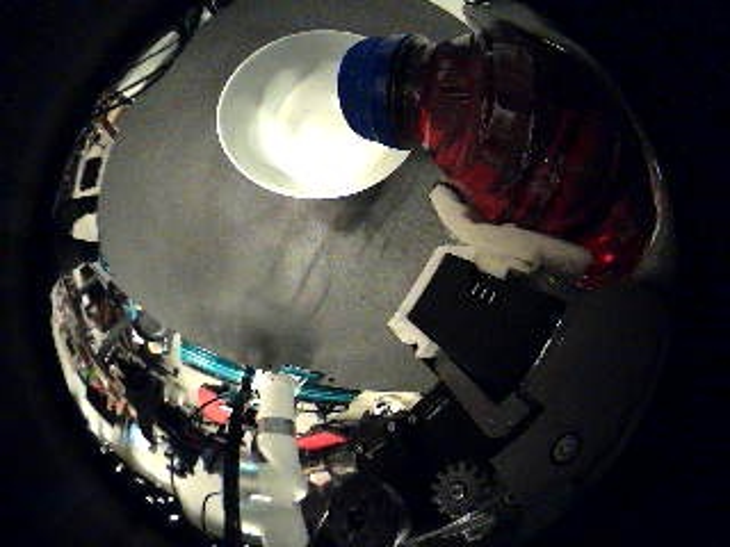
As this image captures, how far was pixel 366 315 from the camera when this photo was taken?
266 mm

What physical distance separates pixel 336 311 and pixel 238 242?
0.164 meters

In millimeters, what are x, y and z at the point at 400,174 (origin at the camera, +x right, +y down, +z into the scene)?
(51, -123, 205)

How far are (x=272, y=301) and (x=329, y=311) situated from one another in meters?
0.083

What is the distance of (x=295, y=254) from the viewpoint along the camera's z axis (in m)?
0.212

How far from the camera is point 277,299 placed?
0.227 meters

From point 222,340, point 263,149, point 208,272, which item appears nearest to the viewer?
point 263,149

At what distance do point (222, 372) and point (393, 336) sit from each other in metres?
0.586

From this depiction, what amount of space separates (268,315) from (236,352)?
11.0 centimetres

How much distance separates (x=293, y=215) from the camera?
0.196 m

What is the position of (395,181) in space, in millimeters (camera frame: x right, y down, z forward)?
(44, -113, 207)

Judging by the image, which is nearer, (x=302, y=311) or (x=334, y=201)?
(x=334, y=201)

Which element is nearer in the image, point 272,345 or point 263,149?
point 263,149

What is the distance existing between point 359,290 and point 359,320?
0.052 metres

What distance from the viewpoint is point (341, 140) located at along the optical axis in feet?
0.554

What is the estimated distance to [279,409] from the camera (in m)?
0.350

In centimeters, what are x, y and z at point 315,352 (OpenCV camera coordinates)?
(-7.6, 14.0, 27.2)

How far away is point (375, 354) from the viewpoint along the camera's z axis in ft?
0.982

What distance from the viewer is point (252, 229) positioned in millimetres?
189

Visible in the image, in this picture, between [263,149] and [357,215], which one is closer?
[263,149]

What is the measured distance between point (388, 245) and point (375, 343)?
17.1 centimetres

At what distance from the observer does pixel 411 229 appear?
233mm

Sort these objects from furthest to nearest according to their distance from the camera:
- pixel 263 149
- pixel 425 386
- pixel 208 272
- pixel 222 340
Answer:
pixel 425 386 → pixel 222 340 → pixel 208 272 → pixel 263 149
